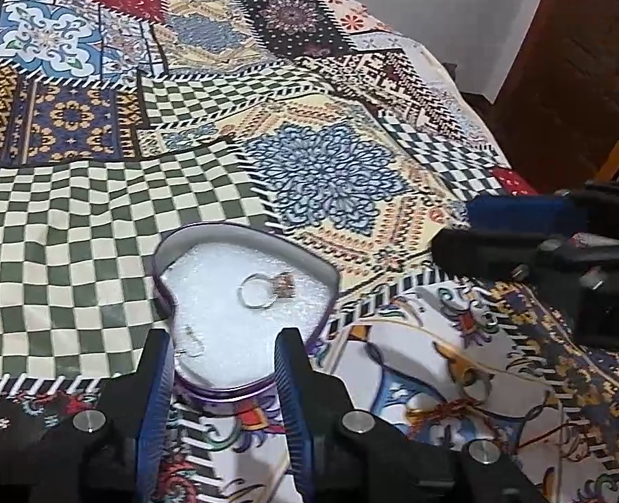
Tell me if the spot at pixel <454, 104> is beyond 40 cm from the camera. yes
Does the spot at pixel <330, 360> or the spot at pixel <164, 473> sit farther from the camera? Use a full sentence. In terms of distance to the camera, between the spot at pixel <330, 360> and the spot at pixel <164, 473> the larger belongs to the spot at pixel <330, 360>.
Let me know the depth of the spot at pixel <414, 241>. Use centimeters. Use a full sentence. From the viewpoint of this photo, the spot at pixel <414, 241> is 27.7 cm away.
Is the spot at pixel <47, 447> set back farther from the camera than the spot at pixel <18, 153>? no
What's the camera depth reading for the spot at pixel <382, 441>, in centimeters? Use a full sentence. In camera coordinates, the spot at pixel <382, 441> has a depth of 7.5 cm.
